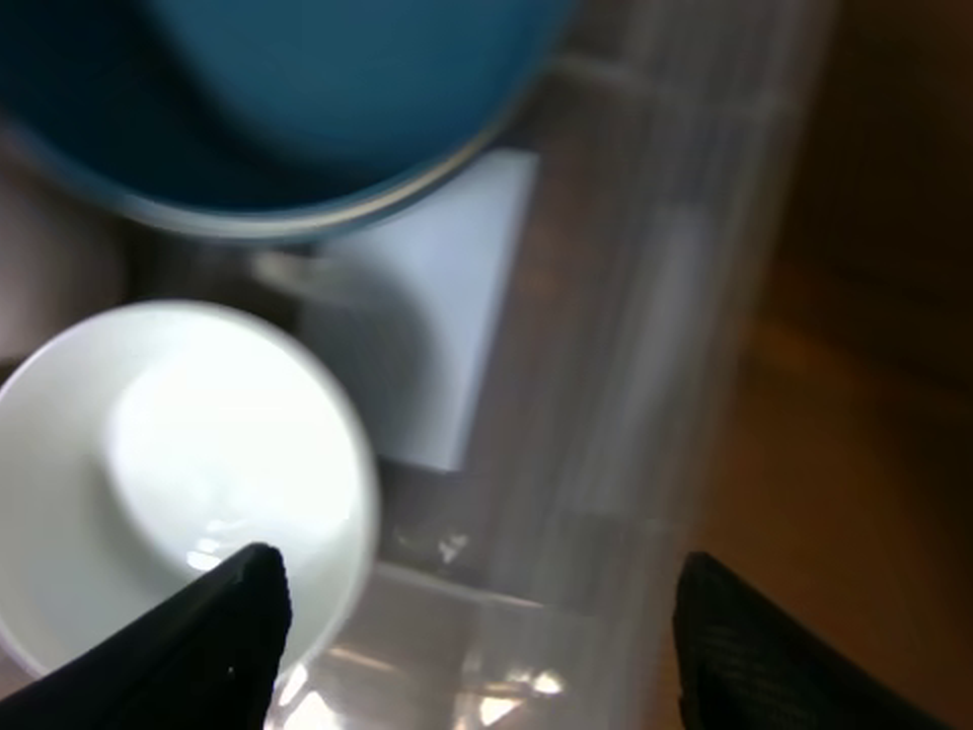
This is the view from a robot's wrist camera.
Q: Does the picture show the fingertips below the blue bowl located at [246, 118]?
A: Yes.
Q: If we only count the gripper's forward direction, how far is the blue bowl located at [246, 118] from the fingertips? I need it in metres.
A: Looking down the gripper's axis, the fingertips are behind the blue bowl located at [246, 118] by 0.164 m.
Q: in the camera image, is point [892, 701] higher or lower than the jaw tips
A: In the camera image, point [892, 701] appears lower than the jaw tips.
